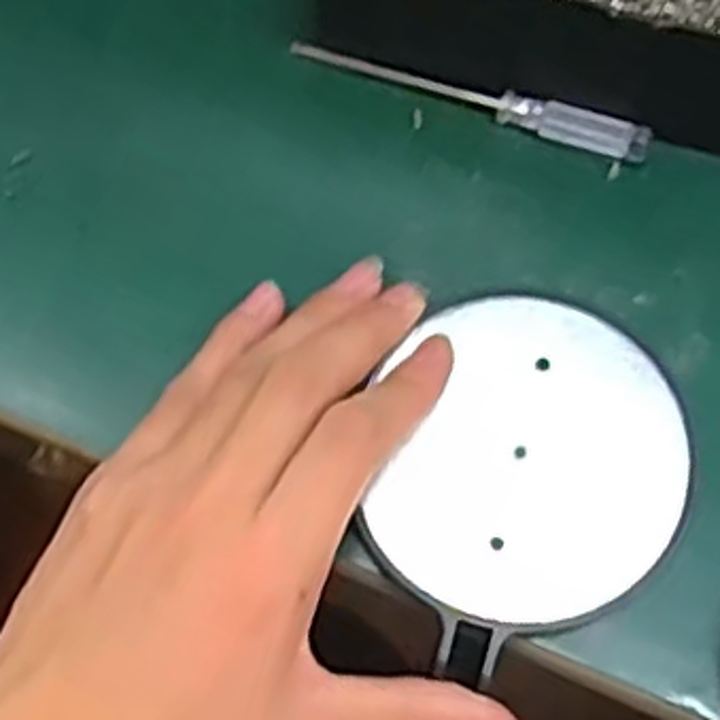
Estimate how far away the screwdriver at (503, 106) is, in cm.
37.7
